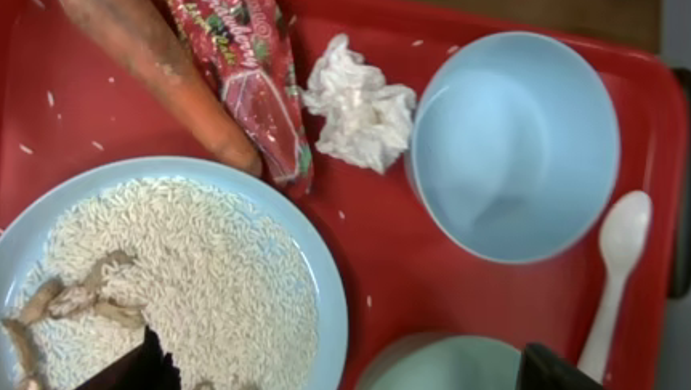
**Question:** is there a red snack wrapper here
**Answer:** Yes.

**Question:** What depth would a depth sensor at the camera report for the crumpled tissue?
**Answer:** Approx. 25.9 centimetres.

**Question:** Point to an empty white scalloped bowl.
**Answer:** I can't answer that: there isn't an empty white scalloped bowl in the photo.

